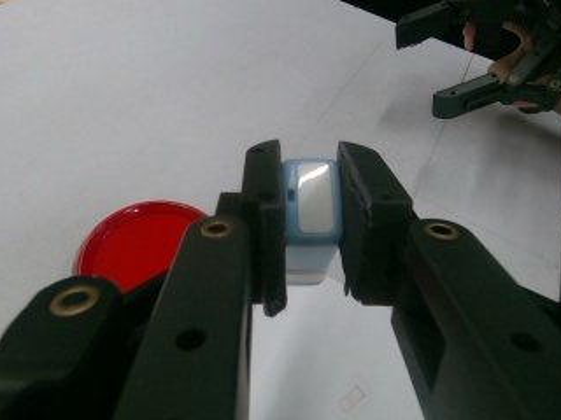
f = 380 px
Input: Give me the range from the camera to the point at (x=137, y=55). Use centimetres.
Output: Approximately 31.9 centimeters.
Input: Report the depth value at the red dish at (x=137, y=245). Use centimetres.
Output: Approximately 20.2 centimeters.
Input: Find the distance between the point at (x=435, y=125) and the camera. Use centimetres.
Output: Approximately 33.3 centimeters.
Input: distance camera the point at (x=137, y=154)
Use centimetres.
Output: Approximately 25.4 centimeters.
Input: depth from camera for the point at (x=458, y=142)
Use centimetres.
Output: Approximately 32.3 centimeters.
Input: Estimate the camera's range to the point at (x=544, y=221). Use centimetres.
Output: Approximately 28.3 centimeters.
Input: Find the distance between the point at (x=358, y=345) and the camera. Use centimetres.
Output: Approximately 20.2 centimeters.
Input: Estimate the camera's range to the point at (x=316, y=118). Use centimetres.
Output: Approximately 31.0 centimeters.
